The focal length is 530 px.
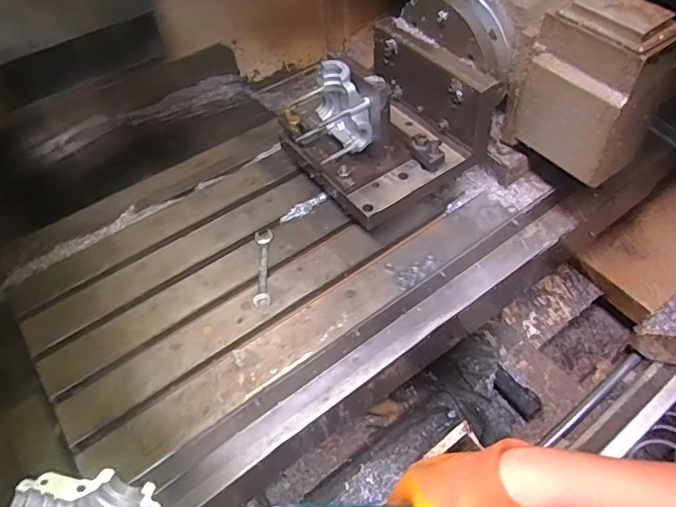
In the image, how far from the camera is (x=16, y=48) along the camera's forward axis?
1574 mm

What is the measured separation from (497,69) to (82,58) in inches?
54.01

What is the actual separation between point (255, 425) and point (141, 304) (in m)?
0.312

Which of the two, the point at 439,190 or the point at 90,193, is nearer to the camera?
the point at 439,190

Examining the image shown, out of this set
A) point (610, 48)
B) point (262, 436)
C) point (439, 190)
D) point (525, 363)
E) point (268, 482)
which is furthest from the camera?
point (525, 363)

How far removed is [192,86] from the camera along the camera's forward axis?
2095 mm

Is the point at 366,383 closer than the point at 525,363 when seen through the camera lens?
Yes

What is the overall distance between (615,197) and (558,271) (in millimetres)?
460

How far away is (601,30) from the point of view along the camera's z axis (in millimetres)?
818

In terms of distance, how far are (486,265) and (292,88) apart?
1.500m

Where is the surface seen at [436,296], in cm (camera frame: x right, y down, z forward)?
(20.1, 8.7, 107.5)

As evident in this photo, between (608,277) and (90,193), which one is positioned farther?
(90,193)

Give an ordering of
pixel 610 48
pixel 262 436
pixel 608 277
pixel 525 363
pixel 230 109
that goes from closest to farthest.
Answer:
1. pixel 610 48
2. pixel 262 436
3. pixel 525 363
4. pixel 608 277
5. pixel 230 109

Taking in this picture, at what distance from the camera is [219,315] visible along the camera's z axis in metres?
0.998

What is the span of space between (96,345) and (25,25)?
3.603 feet

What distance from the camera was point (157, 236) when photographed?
1134 millimetres

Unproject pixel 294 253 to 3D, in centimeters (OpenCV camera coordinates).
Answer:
(-8.4, 0.0, 107.0)

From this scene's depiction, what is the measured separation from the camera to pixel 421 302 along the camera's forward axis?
3.503 feet

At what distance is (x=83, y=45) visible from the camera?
1.705 metres

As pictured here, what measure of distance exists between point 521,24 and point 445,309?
55.4 cm

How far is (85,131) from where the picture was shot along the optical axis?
76.40 inches

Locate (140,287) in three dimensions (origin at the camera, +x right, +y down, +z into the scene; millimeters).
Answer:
(-383, 66, 1074)

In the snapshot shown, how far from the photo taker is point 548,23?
0.895 meters
